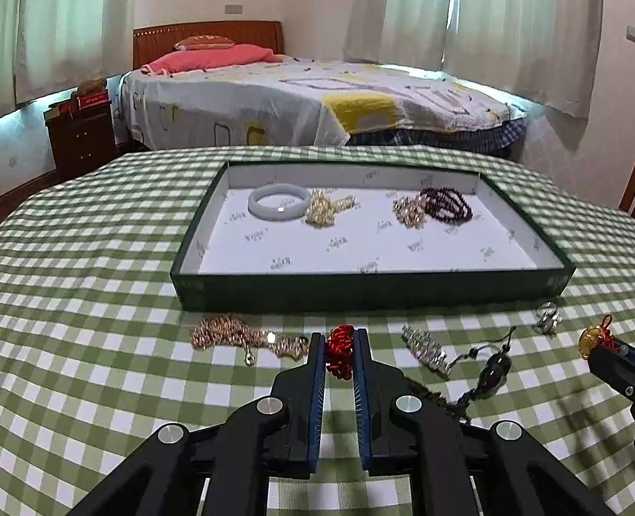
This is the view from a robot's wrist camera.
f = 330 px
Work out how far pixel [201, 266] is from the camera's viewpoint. 259 millimeters
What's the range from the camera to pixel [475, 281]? 217 millimeters
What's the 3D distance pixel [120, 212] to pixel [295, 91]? 473 millimeters
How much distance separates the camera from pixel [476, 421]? 155 millimeters
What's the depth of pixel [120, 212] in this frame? 337 millimeters
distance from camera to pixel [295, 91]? 643 millimeters
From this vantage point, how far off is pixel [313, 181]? 383 millimeters
